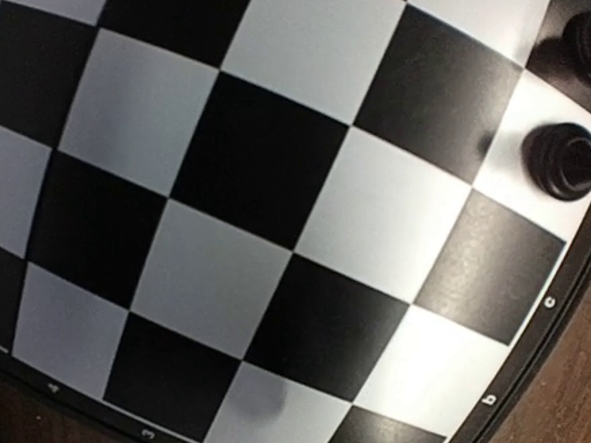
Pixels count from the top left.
Input: Could you estimate how far the point at (468, 249) is from the camera?
Output: Relative to the camera, the point at (468, 249) sits at a depth of 104 mm.
Input: what is distance of the point at (244, 314) to the camera
Output: Seen from the camera, the point at (244, 314) lies at a depth of 108 mm.
Input: the camera and the point at (363, 112) less than 77 mm apart?
Output: nope
Input: The point at (279, 269) and the point at (363, 112): distance?
Output: The straight-line distance between the point at (279, 269) and the point at (363, 112) is 41 mm.
Input: Report the depth value at the point at (421, 350).
Output: From the lens, the point at (421, 350) is about 109 mm away.
Input: How far away does the point at (42, 100) sit from the point where this was shot?
Output: The distance from the camera to the point at (42, 100) is 98 mm.
Input: what depth is the point at (296, 47) at
Output: The camera is separated from the point at (296, 47) by 95 mm.
